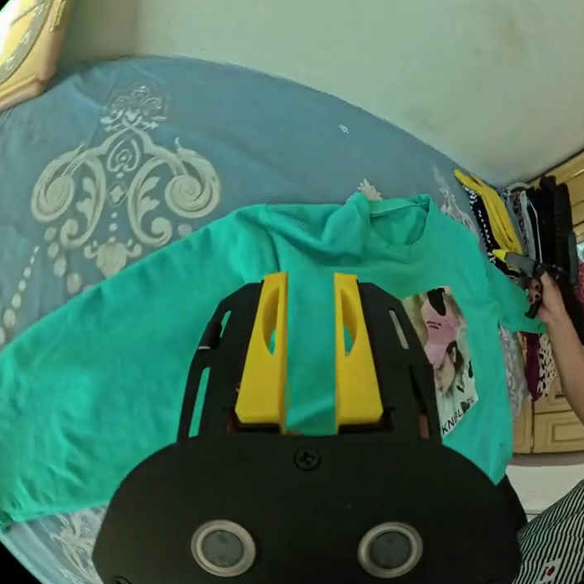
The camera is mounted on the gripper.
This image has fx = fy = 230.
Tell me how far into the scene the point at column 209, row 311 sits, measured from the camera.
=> roughly 22.4 centimeters
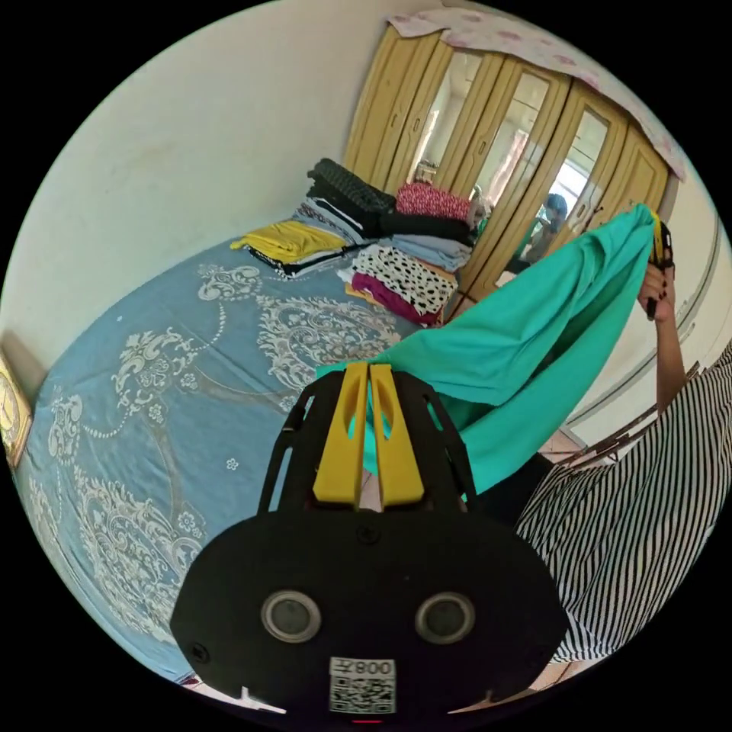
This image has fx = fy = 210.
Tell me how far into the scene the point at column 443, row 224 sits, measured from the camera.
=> roughly 81.4 centimeters
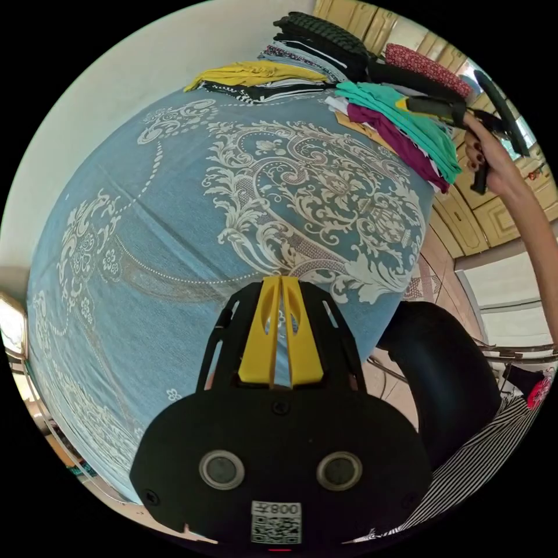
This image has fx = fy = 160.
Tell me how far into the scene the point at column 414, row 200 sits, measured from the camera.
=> roughly 26.4 centimeters
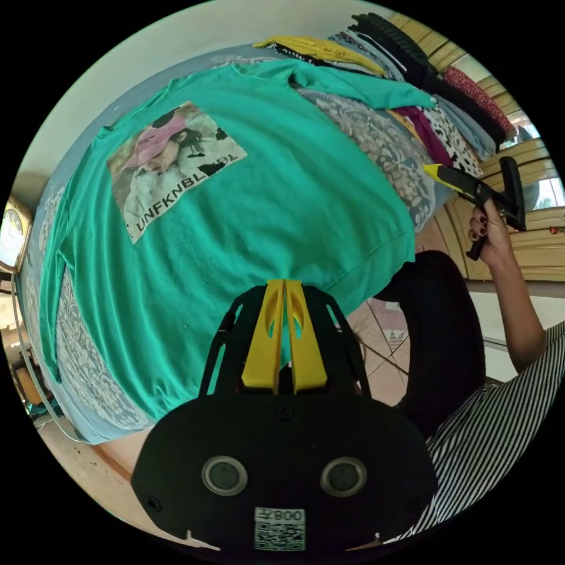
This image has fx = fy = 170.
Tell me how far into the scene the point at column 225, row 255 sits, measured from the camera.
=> roughly 21.3 centimeters
